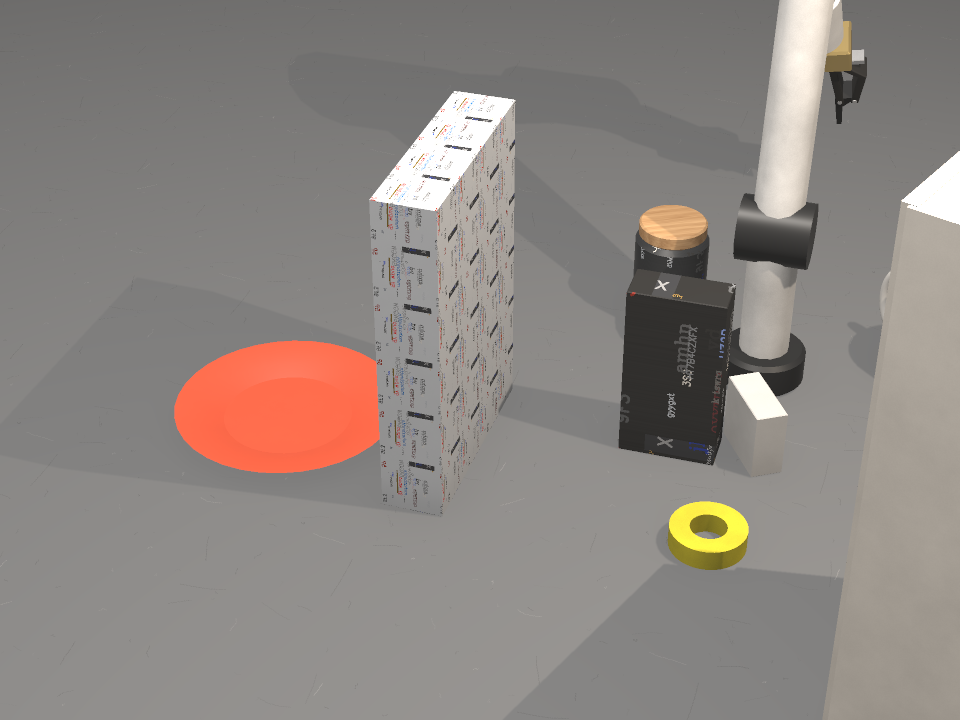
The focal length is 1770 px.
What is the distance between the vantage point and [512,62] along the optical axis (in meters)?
2.280

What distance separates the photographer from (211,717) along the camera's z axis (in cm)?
133.8

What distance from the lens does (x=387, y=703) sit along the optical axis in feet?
4.426

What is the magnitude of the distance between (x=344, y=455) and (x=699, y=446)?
31.7 centimetres

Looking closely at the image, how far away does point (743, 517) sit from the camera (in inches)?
59.04

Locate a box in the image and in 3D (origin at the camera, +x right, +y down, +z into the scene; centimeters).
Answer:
(755, 424), at (24.0, 5.6, 154.4)

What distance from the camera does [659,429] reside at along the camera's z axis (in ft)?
5.196

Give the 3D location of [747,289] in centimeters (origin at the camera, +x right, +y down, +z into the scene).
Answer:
(24.8, -6.5, 163.9)

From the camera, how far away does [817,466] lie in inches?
62.50

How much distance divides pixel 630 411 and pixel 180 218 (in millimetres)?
628

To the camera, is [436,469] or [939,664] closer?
[939,664]

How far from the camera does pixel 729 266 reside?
1868 millimetres

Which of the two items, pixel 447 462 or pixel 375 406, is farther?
pixel 375 406

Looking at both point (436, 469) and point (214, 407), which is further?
point (214, 407)

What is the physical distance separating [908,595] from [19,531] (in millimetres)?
767

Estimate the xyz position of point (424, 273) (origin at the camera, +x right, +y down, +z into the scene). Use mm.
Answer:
(-44, -68, 1394)

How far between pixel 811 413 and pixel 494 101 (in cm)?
42.7

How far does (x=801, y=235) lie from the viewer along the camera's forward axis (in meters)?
1.577
